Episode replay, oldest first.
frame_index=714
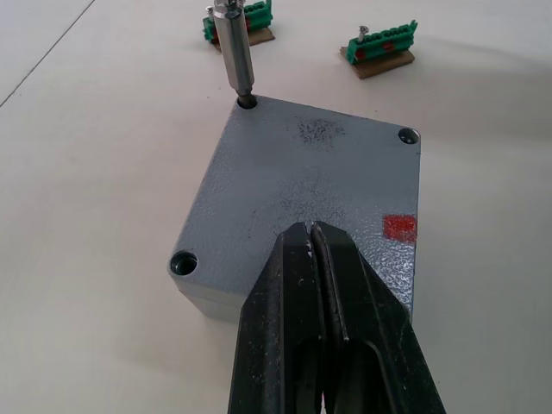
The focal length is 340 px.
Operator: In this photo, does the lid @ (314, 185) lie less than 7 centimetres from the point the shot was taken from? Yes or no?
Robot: No.
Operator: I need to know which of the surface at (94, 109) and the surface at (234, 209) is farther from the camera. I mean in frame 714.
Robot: The surface at (94, 109).
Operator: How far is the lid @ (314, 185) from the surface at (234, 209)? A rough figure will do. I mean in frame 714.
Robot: 3 centimetres.
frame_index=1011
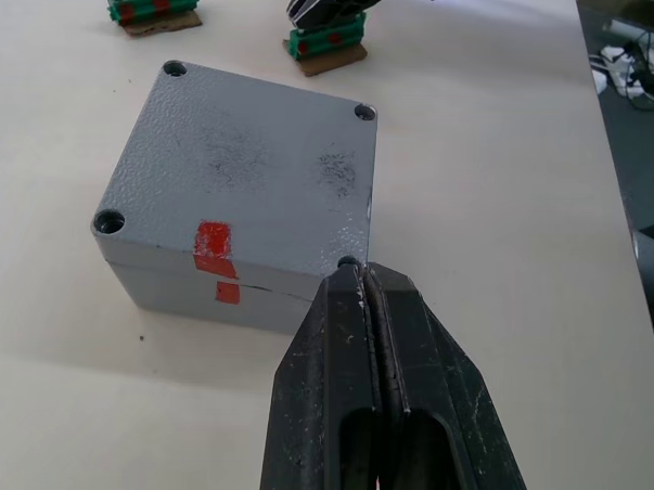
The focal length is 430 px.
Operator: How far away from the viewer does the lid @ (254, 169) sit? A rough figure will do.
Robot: 13 centimetres.
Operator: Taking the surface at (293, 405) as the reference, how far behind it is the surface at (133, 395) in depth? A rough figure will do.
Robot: 8 centimetres.
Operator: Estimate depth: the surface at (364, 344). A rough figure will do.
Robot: 7 centimetres.
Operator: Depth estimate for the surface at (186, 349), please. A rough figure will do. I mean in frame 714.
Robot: 14 centimetres.
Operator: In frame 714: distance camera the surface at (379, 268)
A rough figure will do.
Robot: 10 centimetres.
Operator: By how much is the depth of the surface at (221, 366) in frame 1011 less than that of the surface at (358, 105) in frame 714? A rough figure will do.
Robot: 6 centimetres.
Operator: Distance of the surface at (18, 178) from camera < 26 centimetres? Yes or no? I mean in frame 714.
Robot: Yes.
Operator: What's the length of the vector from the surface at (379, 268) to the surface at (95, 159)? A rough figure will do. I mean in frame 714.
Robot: 15 centimetres.
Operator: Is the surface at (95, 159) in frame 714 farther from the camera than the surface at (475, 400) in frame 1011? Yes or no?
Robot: Yes.
